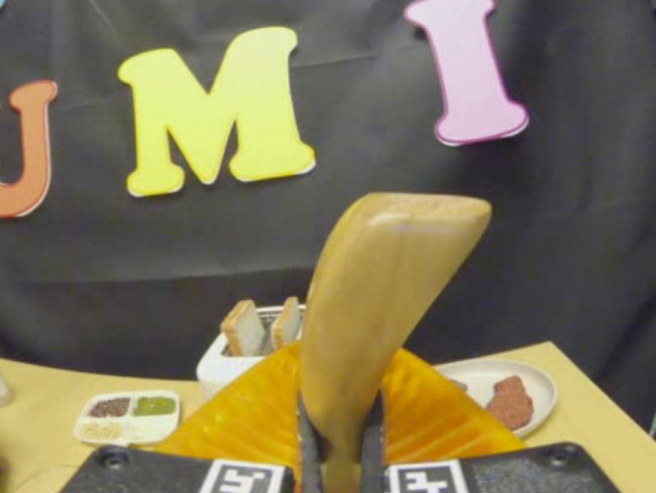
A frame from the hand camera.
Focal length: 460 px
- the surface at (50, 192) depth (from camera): 76.7 cm
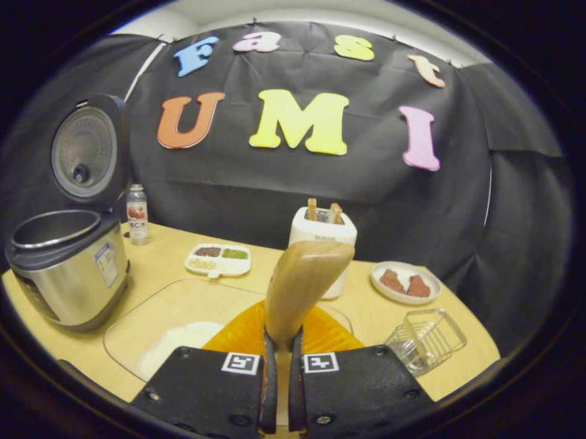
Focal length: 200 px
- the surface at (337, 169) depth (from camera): 65.3 cm
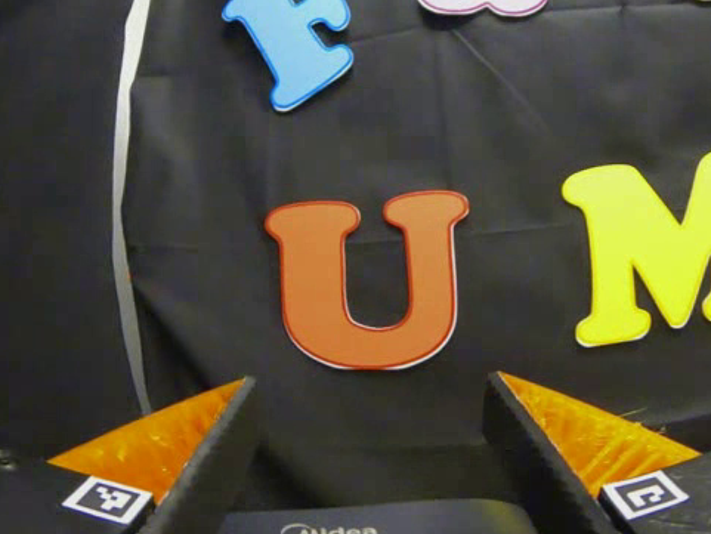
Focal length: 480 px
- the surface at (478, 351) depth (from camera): 61.5 cm
